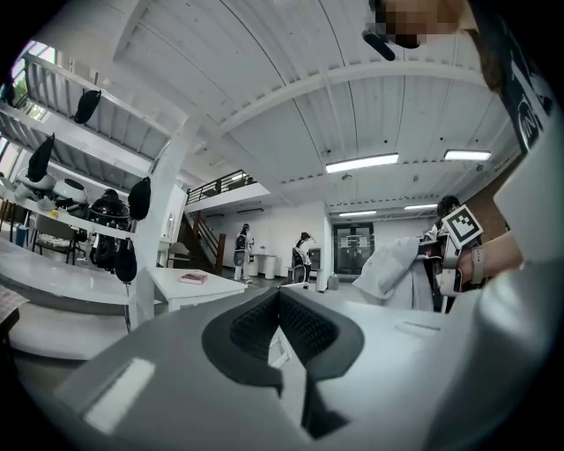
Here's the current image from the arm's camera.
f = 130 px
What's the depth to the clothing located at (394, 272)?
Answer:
0.20m
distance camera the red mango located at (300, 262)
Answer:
I can't tell, because I don't see any red mango.
